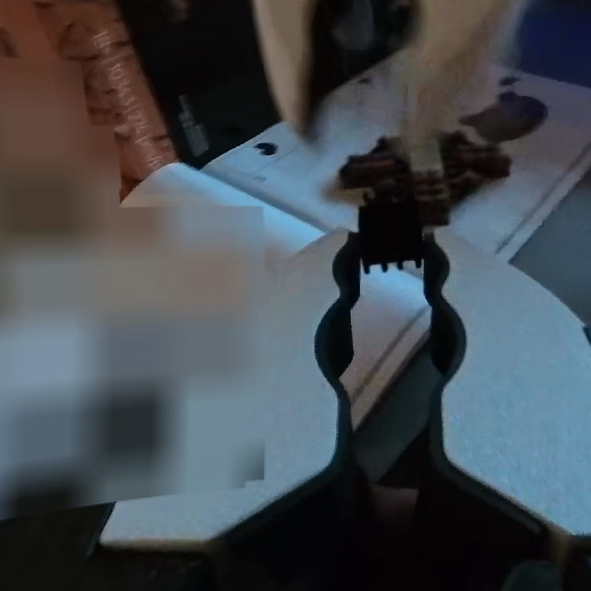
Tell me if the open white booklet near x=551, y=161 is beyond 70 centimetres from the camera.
no

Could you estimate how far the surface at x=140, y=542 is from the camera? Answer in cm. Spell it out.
seven centimetres

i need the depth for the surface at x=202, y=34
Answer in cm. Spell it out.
twenty-nine centimetres

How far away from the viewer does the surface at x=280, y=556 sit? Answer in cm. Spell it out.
seven centimetres

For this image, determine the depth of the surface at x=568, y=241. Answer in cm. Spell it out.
twenty-three centimetres

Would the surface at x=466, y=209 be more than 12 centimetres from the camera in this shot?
yes

